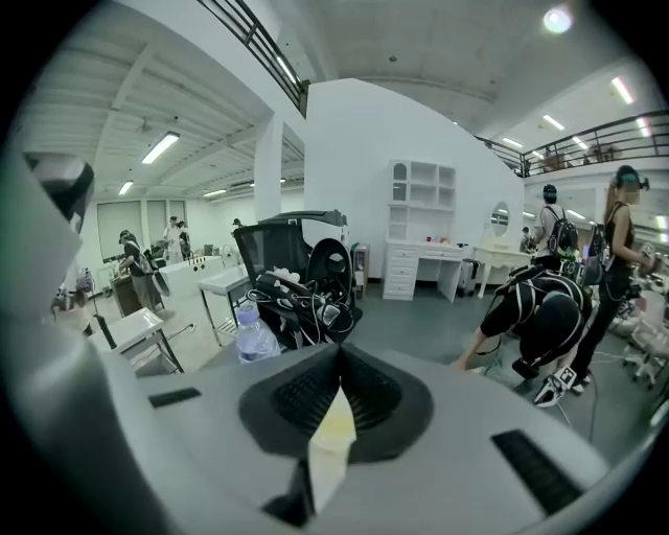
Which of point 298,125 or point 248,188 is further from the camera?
point 248,188

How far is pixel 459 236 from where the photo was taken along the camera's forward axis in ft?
6.828

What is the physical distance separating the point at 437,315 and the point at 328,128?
308.4 cm

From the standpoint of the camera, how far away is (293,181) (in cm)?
437.9

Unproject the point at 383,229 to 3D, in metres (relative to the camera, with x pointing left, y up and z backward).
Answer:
(-0.624, 0.544, -2.279)

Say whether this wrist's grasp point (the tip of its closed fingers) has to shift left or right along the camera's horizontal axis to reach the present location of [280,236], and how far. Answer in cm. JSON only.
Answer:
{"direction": "left", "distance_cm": 39.4}

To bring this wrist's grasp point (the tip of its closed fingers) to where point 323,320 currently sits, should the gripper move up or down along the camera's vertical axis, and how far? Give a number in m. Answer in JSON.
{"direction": "down", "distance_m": 0.194}

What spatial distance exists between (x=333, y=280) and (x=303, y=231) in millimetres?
514

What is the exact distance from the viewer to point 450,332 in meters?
1.320

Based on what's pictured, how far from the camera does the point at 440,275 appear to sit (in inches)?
90.95

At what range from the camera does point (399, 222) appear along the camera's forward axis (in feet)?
7.000

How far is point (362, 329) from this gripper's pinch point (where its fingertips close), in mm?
1474

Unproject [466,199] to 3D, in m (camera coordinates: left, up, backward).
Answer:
(-1.904, 1.014, -1.910)

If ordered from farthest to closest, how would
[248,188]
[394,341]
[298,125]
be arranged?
[248,188] > [298,125] > [394,341]

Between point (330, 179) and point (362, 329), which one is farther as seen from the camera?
point (330, 179)

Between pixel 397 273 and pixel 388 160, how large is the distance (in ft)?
5.371

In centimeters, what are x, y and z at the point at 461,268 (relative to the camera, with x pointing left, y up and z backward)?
(-173.4, -3.5, -195.0)

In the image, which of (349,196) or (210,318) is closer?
(210,318)

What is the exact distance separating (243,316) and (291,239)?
0.931 meters

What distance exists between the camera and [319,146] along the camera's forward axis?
212.7 cm

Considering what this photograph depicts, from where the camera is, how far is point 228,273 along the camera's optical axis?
56.70 inches

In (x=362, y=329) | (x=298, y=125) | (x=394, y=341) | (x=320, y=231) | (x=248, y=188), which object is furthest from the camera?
(x=248, y=188)

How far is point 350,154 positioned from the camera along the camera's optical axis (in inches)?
81.52

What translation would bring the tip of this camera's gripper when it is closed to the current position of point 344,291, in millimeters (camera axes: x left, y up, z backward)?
(-22, -74, -671)

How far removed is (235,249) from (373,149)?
450.8 centimetres

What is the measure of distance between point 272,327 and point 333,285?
1.344 ft

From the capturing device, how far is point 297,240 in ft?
3.619
